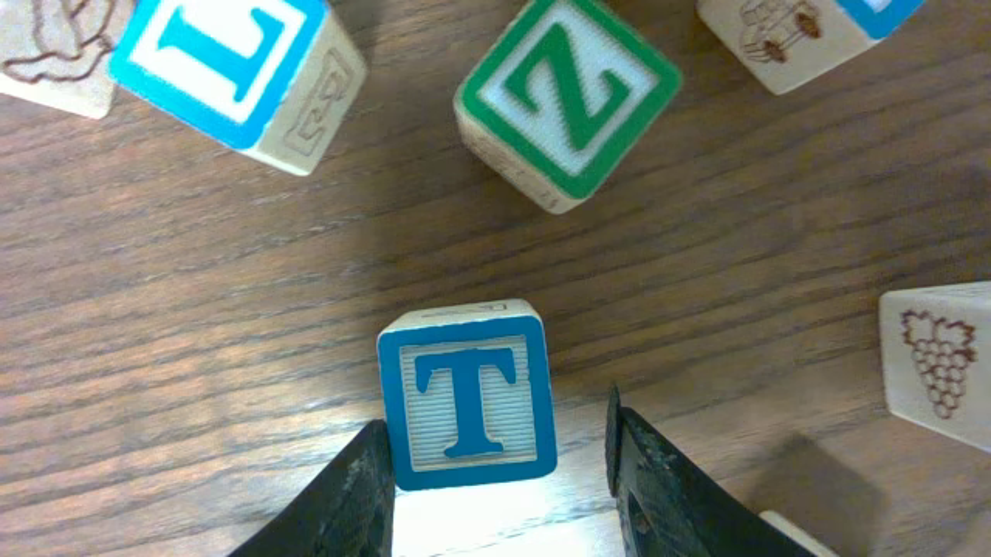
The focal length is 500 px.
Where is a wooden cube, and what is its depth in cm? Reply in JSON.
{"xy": [793, 37], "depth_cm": 10.0}
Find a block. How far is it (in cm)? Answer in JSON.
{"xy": [569, 87], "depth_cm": 8.8}
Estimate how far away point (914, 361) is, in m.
0.11
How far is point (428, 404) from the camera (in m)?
0.09
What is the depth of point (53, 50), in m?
0.10
